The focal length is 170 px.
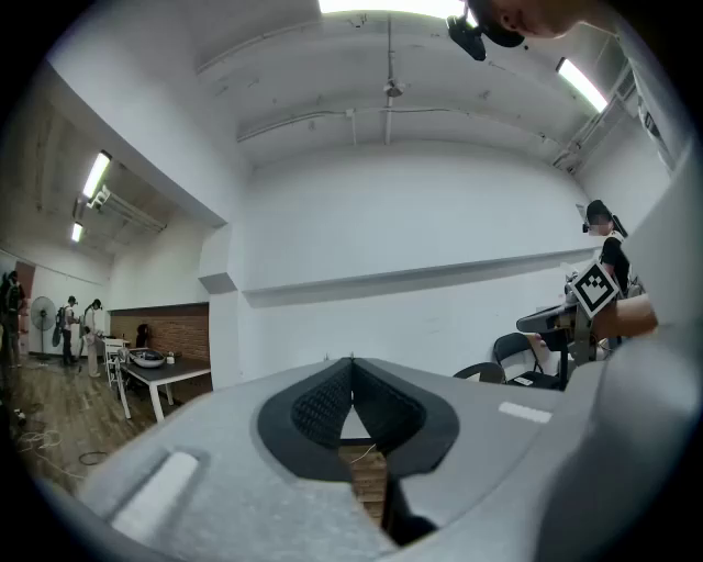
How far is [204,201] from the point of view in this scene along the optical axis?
1097 mm

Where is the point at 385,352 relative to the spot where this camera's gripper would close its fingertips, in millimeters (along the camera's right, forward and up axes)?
(276, 1195, -568)

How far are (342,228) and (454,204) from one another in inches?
44.33

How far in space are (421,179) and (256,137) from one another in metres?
1.944

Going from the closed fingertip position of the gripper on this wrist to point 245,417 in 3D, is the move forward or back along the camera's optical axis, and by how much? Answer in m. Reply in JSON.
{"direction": "back", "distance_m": 0.063}

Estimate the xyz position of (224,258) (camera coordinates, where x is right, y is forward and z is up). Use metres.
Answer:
(-1.160, 1.303, 0.188)

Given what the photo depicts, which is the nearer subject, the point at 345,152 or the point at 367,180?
the point at 367,180

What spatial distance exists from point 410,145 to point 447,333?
2.157 metres

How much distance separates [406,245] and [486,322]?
1035mm

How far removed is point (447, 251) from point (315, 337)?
1.363 metres

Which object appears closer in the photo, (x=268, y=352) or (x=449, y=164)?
(x=268, y=352)

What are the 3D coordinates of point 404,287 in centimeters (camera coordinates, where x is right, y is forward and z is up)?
(47.5, 142.3, -7.2)

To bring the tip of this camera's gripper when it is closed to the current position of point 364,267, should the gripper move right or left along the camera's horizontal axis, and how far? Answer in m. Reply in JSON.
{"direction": "right", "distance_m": 0.098}

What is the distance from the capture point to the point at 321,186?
1.602 meters

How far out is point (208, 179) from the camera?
3.635 ft

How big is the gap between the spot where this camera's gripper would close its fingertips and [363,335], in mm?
1325

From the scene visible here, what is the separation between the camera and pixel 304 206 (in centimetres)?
155.3

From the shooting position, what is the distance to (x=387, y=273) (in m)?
1.343

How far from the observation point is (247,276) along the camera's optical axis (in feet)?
4.711

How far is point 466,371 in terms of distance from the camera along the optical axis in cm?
113.2

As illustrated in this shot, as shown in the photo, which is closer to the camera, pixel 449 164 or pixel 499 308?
pixel 499 308

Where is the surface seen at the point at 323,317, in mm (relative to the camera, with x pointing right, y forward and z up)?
(-244, 1434, -346)

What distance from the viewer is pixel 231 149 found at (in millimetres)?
1348

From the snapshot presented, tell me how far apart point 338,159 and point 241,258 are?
1.536m

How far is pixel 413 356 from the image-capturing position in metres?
1.271
